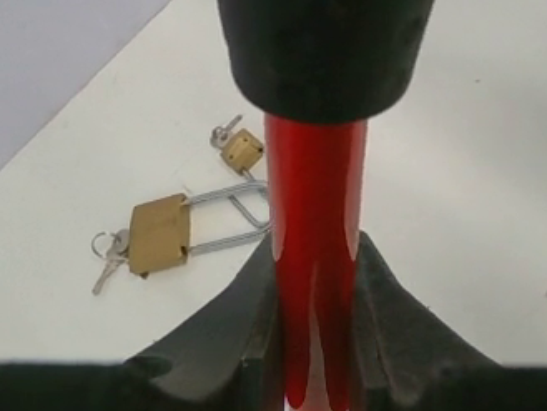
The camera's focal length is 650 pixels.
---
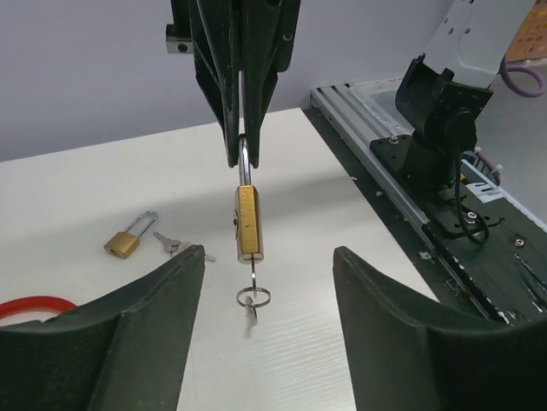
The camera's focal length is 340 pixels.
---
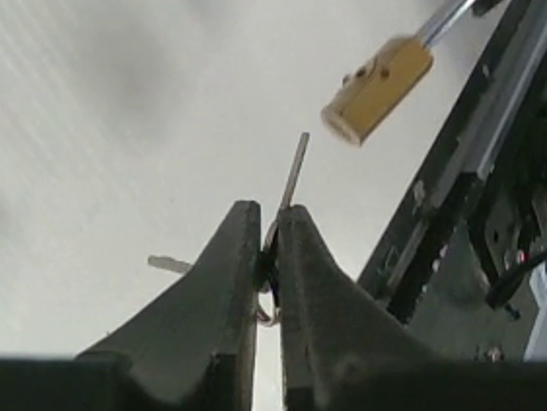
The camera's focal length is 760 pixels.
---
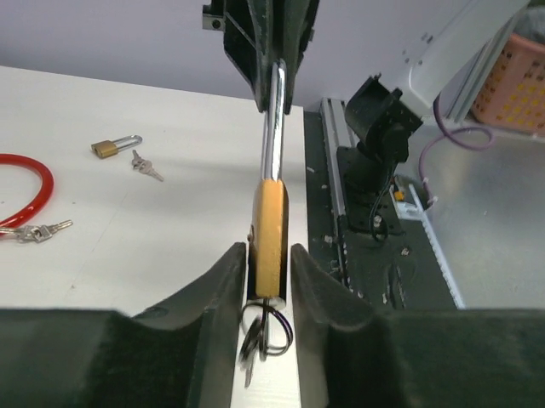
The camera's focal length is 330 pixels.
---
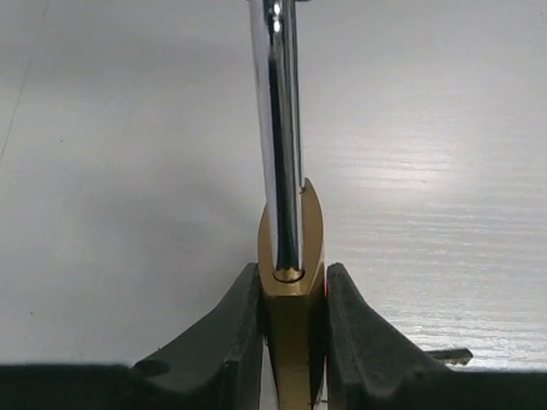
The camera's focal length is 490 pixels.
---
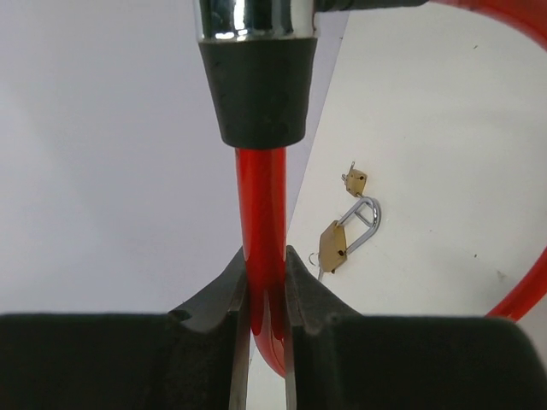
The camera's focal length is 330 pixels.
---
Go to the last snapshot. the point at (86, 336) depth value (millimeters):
33
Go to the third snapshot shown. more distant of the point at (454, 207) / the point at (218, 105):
point at (454, 207)
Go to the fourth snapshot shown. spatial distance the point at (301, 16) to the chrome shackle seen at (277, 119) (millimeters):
63
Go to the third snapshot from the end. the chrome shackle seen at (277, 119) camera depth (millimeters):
165
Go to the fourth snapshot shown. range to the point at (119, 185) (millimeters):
442
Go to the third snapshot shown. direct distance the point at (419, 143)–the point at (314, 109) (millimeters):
86
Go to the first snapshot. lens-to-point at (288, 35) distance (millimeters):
71
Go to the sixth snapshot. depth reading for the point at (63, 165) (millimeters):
533
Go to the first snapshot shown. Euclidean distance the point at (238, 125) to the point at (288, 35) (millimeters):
471
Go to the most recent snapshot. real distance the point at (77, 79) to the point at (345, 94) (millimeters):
411
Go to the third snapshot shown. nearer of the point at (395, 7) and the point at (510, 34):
point at (395, 7)
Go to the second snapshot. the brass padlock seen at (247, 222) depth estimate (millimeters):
149
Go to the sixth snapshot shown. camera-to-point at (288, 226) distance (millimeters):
656
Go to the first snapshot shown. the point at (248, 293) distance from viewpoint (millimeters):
107
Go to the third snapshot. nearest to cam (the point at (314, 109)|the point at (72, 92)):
point at (72, 92)
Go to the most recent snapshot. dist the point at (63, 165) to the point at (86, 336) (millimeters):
602
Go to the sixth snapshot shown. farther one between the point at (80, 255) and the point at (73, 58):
point at (80, 255)
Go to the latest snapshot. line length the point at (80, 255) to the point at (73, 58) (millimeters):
323
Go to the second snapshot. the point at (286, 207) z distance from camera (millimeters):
433
